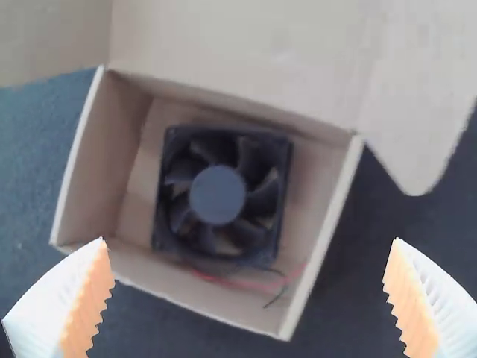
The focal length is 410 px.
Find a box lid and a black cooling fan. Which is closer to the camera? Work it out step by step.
Box lid: at (381, 70), depth ≈ 19.3 cm
Black cooling fan: at (220, 193), depth ≈ 29.4 cm
Compare the depths: 19.3 < 29.4
Closer to the camera: box lid
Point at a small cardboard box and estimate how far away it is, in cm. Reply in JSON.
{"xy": [341, 74], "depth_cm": 20.5}
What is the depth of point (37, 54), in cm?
17.7
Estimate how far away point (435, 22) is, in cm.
14.3
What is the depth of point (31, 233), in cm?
35.8
